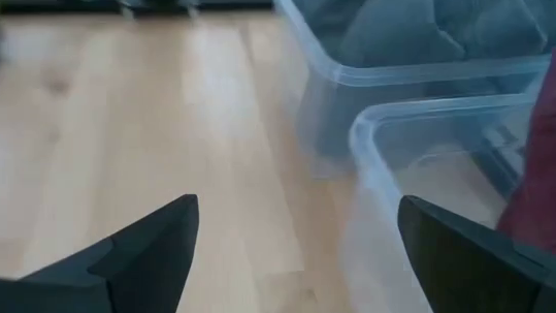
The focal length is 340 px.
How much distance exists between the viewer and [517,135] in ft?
0.928

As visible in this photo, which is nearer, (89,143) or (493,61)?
(493,61)

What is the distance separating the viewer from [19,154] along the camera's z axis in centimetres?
34.9

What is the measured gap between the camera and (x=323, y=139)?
314 mm

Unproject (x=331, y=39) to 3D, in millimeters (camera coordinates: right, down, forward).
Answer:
(50, -108, 312)

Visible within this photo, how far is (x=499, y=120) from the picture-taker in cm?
25.8

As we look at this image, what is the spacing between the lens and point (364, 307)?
10.83 inches

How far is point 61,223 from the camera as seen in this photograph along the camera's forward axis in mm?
300

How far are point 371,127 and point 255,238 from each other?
15.6cm

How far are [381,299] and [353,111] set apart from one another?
15.9cm

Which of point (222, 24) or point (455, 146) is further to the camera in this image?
point (222, 24)

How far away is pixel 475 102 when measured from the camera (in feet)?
0.794

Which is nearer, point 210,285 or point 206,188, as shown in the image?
point 210,285

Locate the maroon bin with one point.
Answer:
(426, 159)

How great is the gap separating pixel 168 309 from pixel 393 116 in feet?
0.617

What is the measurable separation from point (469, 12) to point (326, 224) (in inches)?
8.56

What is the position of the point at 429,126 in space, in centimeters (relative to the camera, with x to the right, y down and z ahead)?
(10.8, -2.1, 24.0)

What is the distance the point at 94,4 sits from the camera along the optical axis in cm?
56.5
